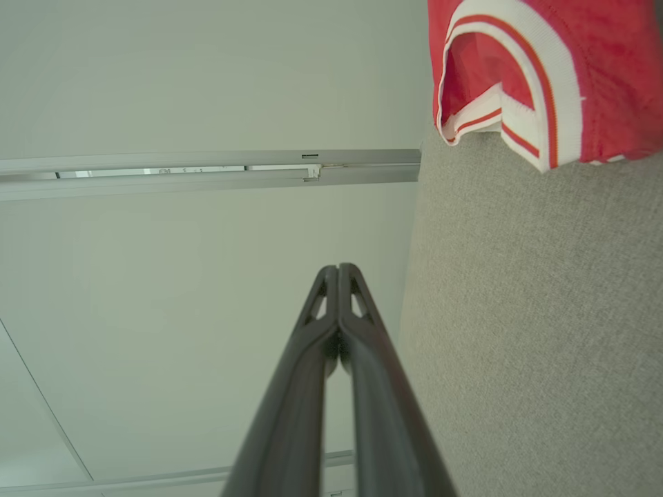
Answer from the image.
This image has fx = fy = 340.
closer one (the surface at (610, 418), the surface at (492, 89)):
The surface at (610, 418)
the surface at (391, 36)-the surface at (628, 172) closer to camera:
The surface at (628, 172)
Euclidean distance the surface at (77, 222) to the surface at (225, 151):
29.2 cm
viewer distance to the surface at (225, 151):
56.9 cm
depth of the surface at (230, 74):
52.5 cm
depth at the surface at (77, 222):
57.6 cm
